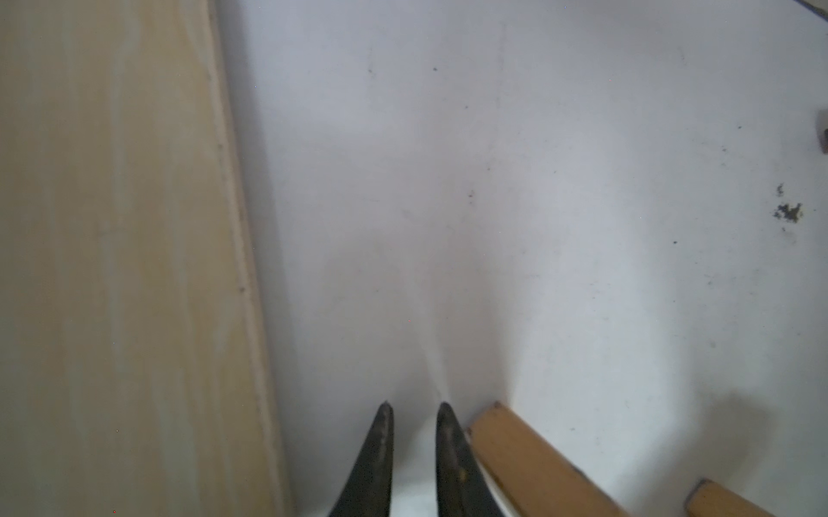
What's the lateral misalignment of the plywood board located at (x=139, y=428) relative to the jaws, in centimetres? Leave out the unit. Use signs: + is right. -7.2
